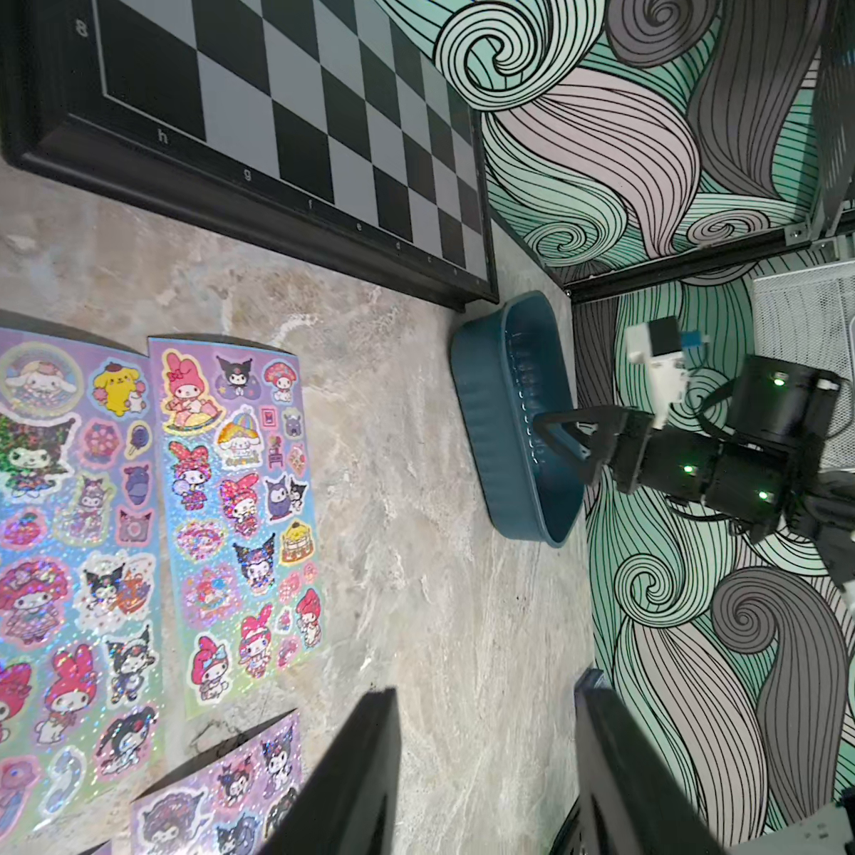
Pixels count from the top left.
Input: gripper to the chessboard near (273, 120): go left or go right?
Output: left
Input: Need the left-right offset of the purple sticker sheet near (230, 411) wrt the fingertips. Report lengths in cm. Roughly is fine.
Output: 14 left
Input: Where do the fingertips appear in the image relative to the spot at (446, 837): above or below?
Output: above
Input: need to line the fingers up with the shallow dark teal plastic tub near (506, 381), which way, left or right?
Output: right
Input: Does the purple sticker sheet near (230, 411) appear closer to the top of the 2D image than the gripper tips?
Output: yes
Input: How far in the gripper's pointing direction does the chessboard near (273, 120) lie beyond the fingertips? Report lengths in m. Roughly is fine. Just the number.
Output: 0.24
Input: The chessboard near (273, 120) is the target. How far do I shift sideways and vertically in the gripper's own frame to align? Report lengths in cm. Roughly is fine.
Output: 12 left, 11 up
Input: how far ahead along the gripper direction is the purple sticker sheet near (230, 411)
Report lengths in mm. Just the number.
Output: 174
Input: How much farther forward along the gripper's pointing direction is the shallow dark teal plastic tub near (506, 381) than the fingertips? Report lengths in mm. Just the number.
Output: 337
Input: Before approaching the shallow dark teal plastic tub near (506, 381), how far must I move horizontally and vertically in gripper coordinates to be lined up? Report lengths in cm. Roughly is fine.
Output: 1 right, 6 down
